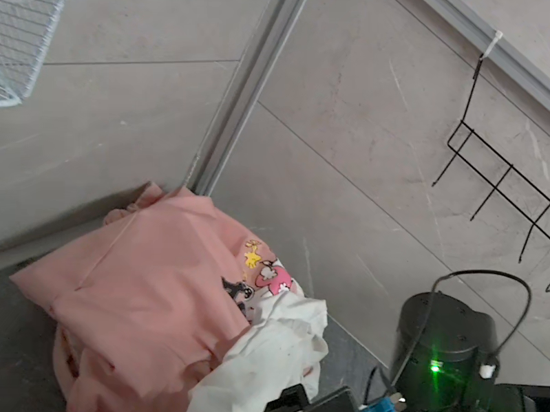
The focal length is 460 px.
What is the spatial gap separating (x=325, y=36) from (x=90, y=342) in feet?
1.605

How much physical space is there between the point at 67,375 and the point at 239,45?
45.5 centimetres

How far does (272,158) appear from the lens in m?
0.830

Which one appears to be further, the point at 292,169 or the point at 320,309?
the point at 292,169

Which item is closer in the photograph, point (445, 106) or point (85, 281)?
point (85, 281)

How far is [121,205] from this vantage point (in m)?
0.783

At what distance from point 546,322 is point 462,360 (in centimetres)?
48.1

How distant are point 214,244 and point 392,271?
0.300m

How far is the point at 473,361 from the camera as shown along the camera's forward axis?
0.271 m

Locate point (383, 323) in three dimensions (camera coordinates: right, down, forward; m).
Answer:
(0.192, 0.197, 0.800)

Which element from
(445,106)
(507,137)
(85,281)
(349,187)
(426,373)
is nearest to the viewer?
(426,373)

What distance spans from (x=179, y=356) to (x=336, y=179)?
376mm

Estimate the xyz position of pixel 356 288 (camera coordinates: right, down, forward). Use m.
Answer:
(0.146, 0.137, 0.810)

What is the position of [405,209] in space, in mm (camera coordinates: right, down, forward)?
(208, 4, 719)

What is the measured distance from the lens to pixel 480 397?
279 millimetres

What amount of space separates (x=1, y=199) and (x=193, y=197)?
192mm

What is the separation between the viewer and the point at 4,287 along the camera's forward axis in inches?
23.93

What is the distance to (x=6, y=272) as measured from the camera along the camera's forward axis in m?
0.623

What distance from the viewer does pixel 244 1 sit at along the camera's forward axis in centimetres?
67.7

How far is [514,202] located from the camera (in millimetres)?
617

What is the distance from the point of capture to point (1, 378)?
0.530 m

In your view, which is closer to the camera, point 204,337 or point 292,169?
point 204,337

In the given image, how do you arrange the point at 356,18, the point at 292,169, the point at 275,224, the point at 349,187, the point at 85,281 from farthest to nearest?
the point at 275,224 > the point at 292,169 > the point at 349,187 > the point at 356,18 > the point at 85,281
